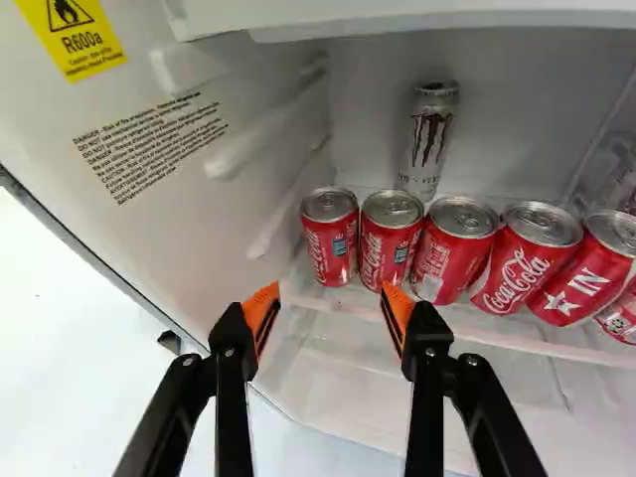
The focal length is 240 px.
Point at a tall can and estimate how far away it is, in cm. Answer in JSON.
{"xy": [540, 238], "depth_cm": 17.6}
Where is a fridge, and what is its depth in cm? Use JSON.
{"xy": [169, 151], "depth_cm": 12.9}
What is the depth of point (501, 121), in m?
0.321
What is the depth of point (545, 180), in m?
0.355
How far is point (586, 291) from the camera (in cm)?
18.8
